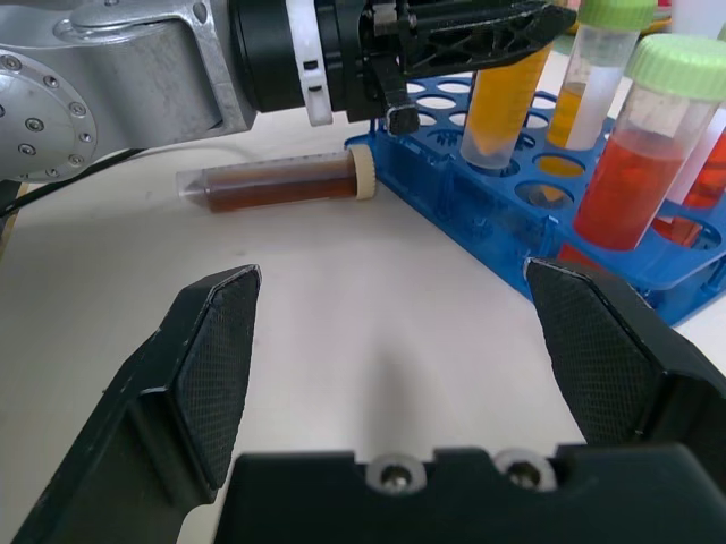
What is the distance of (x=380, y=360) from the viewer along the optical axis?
0.621 feet

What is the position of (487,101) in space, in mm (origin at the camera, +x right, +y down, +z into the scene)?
(59, -77, 203)

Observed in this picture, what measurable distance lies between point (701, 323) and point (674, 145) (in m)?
0.107

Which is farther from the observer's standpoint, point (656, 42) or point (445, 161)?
point (445, 161)

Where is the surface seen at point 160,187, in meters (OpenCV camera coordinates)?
(-0.129, -0.055, 0.293)

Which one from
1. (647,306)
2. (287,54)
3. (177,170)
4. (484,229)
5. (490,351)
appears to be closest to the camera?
(647,306)

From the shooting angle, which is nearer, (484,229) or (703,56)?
(703,56)

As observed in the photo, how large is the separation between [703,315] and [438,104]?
0.642 ft

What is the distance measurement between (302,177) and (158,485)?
0.220 meters

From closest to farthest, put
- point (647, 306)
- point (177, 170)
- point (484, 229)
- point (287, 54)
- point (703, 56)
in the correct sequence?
point (647, 306) → point (703, 56) → point (287, 54) → point (484, 229) → point (177, 170)

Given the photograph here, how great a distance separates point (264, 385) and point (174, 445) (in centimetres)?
11.6

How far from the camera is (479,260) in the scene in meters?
0.243

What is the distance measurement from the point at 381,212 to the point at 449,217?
4.3 cm

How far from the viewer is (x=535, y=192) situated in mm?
223

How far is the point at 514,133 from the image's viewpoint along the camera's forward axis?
8.51 inches

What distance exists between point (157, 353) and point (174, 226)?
0.702 ft

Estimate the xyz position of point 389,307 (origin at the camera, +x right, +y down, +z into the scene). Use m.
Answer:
(0.015, 0.017, 0.214)

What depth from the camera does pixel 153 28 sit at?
0.151 metres

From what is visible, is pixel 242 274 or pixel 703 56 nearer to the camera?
pixel 242 274

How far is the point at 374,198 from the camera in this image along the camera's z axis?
28.5 centimetres

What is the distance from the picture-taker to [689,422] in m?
0.061

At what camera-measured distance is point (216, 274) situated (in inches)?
3.67

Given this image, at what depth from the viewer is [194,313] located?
7.3 cm
